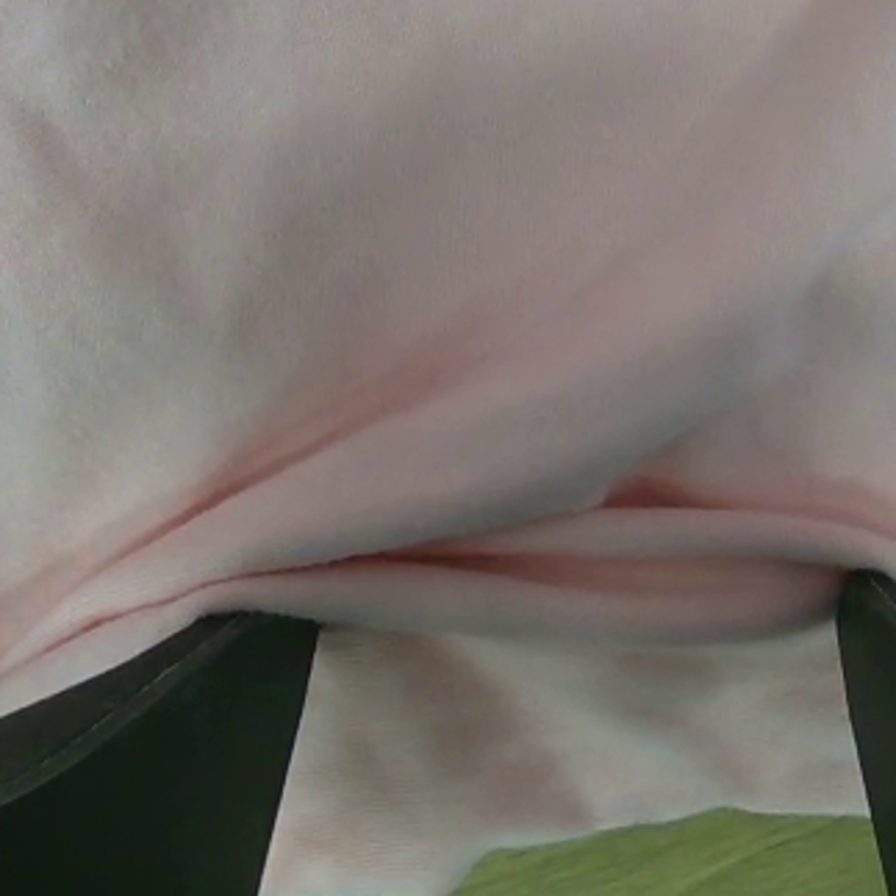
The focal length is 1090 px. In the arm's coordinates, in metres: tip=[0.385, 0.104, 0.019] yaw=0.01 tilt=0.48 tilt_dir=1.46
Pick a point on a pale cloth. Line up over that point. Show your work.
Pale cloth: pixel (522, 228)
Where the gripper would land: (568, 601)
Error right in the picture ≈ -0.003 m
Error up in the picture ≈ 0.051 m
Picture right, in the arm's axes = (cos(yaw), sin(yaw)) = (cos(0.01), sin(0.01)) = (1.000, 0.010)
Picture up, in the arm's axes = (-sin(yaw), cos(yaw)) = (-0.010, 1.000)
Move = error right * picture right + error up * picture up = -0.003 * (1.000, 0.010) + 0.051 * (-0.010, 1.000) = (-0.004, 0.051) m
Goal = tip + move = (0.385, 0.104) + (-0.004, 0.051) = (0.381, 0.155) m
Distance to move = sqrt((-0.004)^2 + 0.051^2) = 0.051 m
Lined up to begin with (within 0.02 m)? 0.051 >= 0.02, so no
